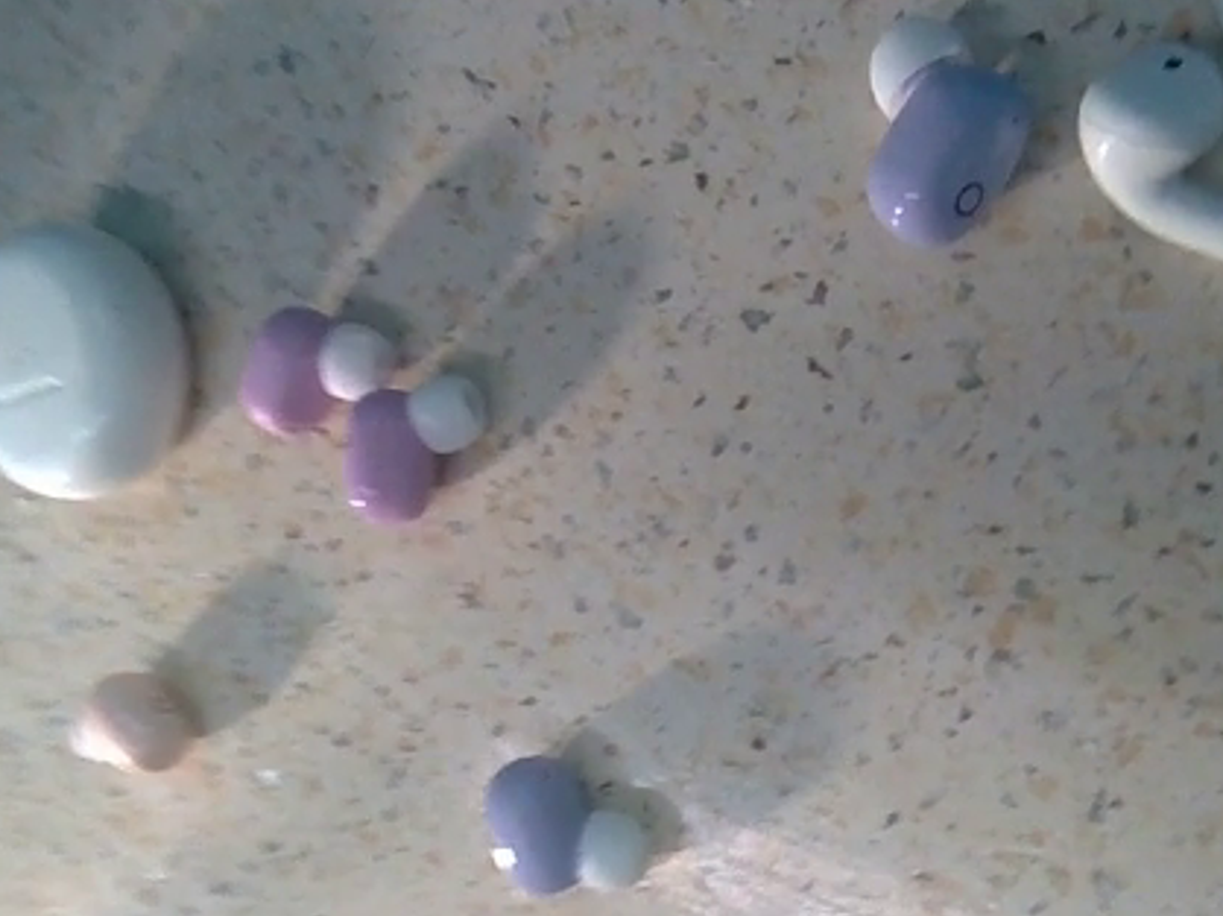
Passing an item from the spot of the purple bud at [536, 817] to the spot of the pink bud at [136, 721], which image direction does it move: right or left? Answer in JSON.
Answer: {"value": "left"}
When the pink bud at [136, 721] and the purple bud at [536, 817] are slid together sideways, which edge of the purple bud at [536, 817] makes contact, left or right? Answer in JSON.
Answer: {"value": "left"}
